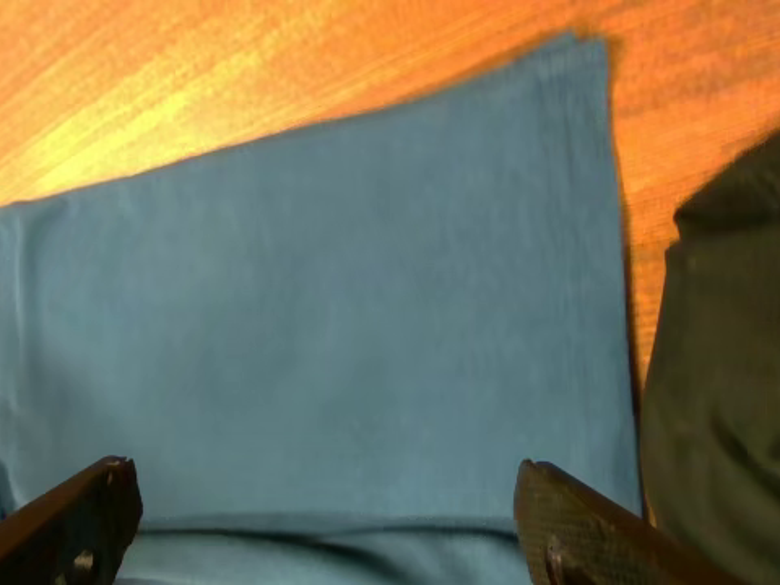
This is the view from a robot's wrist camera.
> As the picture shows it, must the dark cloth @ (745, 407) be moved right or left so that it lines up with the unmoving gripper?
Left
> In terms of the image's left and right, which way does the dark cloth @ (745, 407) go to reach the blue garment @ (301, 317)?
Left
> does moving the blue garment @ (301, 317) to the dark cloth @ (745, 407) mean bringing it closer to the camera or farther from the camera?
Closer
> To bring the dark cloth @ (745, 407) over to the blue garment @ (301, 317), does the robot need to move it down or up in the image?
Up
